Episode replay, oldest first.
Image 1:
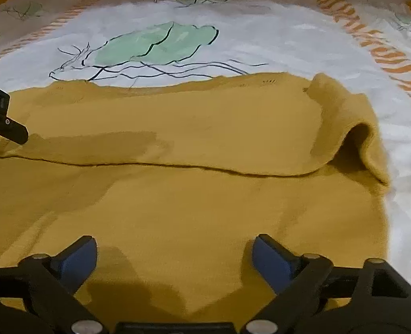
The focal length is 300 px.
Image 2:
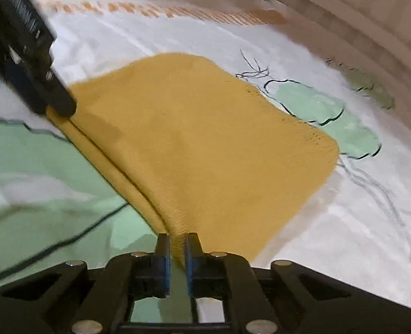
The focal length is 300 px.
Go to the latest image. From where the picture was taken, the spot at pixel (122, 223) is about 15.7cm away.
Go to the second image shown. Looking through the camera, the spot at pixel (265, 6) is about 101.0cm away.
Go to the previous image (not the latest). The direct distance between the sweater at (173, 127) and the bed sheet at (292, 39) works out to 31.2cm.
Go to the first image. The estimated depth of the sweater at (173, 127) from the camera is 22.7cm.
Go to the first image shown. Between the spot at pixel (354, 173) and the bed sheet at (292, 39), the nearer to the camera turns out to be the spot at pixel (354, 173).
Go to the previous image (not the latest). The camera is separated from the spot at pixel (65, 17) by 75.2cm.
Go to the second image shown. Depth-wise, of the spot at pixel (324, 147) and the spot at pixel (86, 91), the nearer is the spot at pixel (86, 91).
